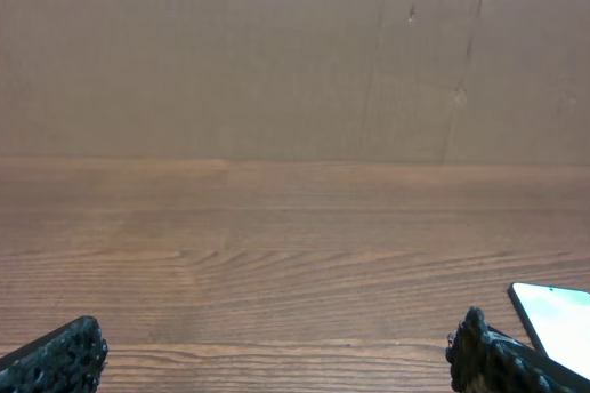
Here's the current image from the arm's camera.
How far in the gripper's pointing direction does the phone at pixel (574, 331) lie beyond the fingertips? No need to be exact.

Close to 0.16 m.

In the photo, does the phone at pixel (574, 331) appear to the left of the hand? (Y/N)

N

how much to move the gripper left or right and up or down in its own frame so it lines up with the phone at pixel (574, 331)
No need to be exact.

Move the gripper 0.25 m right and 0.16 m down.

